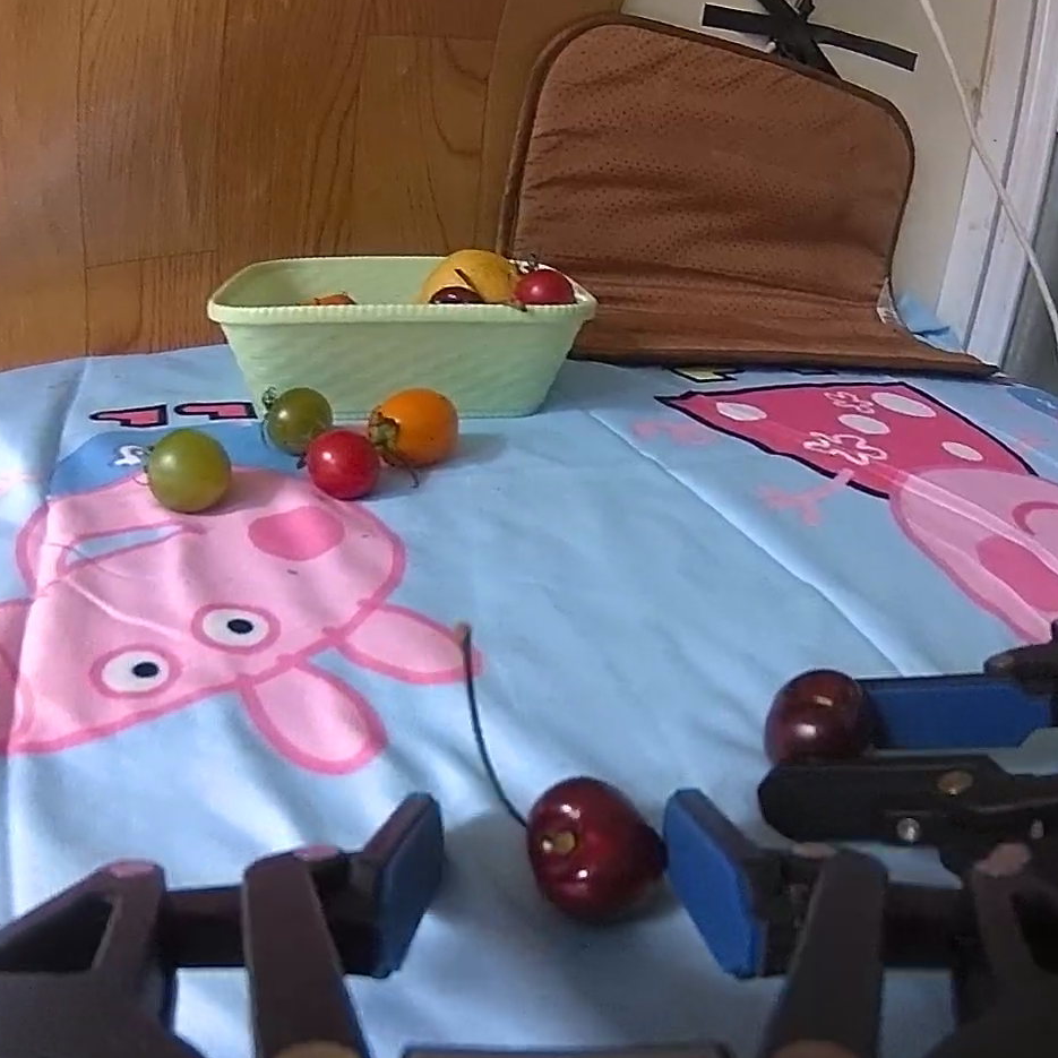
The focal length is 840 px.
object width the dark cherry at (x=598, y=858) (inches): 1.0
the dark cherry at (x=598, y=858) distance to camera (inches): 5.7
more distant: the yellow fruit at (x=484, y=271) or the brown cushion at (x=723, y=194): brown cushion
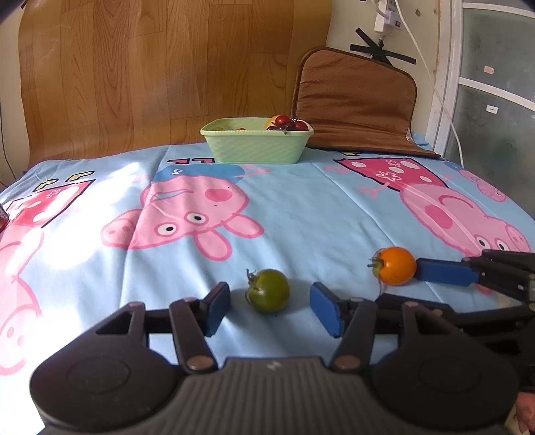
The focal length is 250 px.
the light green basket at (x=255, y=144) distance to camera (inches): 13.5
more distant: the brown cushion at (x=357, y=101) or the green tomato at (x=268, y=292): brown cushion
